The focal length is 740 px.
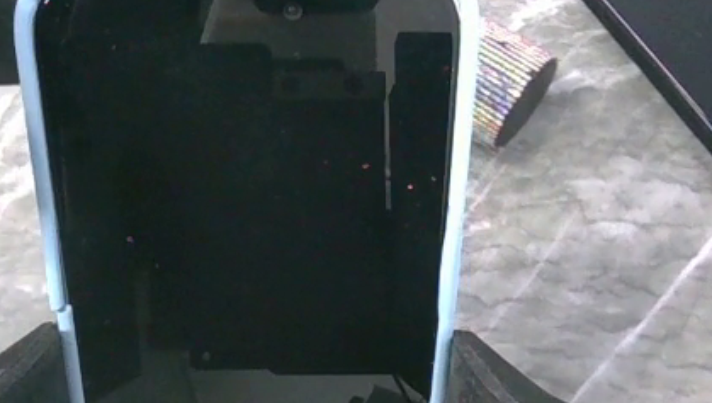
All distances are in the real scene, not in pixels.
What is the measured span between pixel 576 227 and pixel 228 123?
19.1 cm

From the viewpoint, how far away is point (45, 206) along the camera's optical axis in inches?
4.86

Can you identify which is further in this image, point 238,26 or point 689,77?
point 689,77

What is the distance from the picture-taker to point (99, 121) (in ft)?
0.397

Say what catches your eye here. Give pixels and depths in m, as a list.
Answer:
- light-blue phone case (38, 155): 0.120 m

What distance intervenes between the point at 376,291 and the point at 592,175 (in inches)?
6.87

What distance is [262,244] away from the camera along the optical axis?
0.131m

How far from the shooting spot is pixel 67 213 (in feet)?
0.409

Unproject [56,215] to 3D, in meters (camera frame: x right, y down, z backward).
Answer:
(-0.052, 0.002, -0.124)

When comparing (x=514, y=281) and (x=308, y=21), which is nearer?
(x=308, y=21)

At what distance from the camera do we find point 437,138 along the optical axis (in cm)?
12.7

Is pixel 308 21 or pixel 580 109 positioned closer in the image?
pixel 308 21

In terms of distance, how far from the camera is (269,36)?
0.391ft

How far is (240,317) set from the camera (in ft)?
0.444

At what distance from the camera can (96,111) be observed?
12.0 cm

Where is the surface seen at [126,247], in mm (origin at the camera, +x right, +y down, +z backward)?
(-41, 8, -129)

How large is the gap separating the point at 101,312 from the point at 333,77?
0.060 metres

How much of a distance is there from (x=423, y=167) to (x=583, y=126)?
180 millimetres
